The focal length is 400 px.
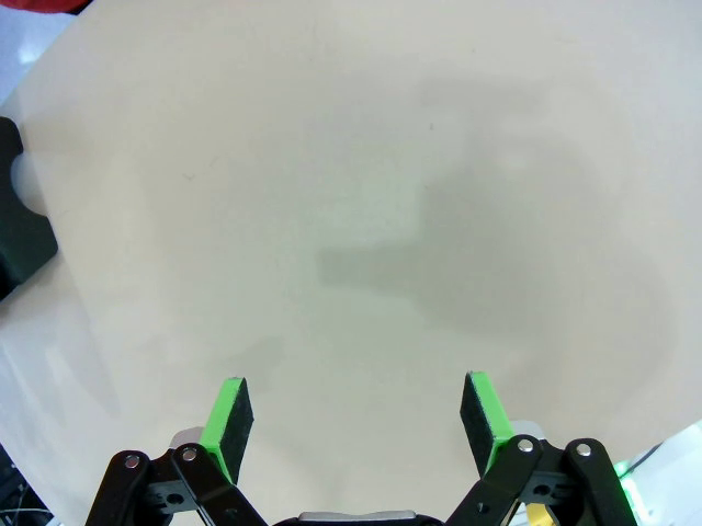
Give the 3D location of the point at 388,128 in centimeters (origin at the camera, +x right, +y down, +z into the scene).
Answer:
(2.5, -9.3, 24.9)

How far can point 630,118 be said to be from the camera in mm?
215

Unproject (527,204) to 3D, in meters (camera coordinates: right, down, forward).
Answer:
(0.118, -0.044, 0.246)

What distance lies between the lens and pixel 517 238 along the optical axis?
253 millimetres

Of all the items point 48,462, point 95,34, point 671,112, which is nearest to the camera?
point 671,112

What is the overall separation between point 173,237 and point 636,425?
0.430 meters

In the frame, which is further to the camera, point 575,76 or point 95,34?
point 95,34

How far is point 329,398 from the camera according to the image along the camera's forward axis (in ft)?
1.014

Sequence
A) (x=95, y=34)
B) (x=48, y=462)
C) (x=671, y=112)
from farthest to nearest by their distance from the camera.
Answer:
(x=48, y=462)
(x=95, y=34)
(x=671, y=112)

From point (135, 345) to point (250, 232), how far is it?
0.169 metres

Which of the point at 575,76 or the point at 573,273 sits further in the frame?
the point at 573,273

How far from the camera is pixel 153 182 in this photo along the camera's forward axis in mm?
286

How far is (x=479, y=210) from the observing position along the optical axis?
0.252 metres

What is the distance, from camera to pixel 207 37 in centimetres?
24.9

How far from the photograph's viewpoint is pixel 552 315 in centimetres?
26.2

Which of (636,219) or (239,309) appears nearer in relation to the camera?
(636,219)

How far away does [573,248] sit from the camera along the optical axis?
24.7 centimetres

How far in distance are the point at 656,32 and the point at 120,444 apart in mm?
650

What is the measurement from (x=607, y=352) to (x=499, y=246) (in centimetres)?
12.7

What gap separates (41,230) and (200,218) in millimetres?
185

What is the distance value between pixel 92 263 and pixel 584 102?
42.2 cm

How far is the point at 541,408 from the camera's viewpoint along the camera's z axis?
28.2 centimetres

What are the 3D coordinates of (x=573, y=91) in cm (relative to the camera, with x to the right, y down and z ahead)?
(15.0, -12.1, 21.9)
